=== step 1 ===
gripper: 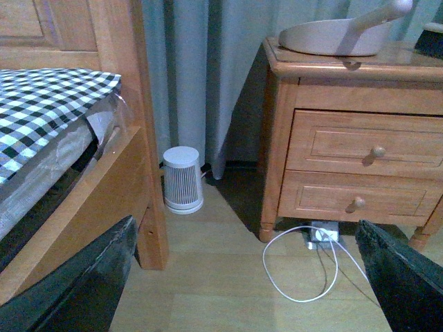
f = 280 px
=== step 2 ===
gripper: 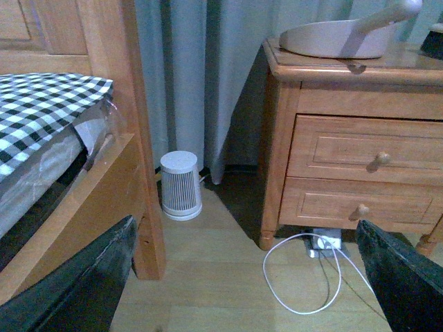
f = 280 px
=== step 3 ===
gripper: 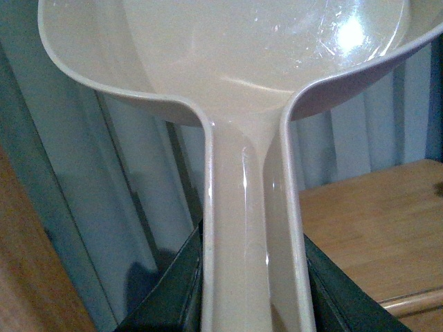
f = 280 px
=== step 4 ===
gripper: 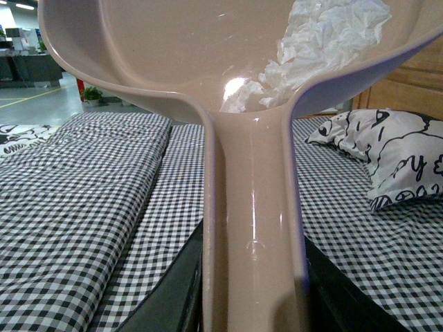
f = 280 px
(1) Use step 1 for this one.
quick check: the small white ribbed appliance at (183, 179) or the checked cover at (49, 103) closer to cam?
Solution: the checked cover
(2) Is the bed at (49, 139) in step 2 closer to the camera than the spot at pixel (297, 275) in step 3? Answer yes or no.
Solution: no
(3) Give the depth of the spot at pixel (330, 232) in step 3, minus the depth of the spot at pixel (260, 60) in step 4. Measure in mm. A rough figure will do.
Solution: 394mm
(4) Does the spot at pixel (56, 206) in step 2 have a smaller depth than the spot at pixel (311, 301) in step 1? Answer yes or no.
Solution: yes
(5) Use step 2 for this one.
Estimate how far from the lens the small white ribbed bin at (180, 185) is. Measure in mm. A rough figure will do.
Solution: about 865mm
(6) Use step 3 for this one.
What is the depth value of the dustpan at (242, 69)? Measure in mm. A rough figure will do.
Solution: about 169mm
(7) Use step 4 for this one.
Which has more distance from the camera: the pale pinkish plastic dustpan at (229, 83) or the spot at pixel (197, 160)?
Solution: the spot at pixel (197, 160)
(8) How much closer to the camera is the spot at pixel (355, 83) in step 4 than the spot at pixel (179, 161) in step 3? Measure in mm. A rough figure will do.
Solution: 601mm
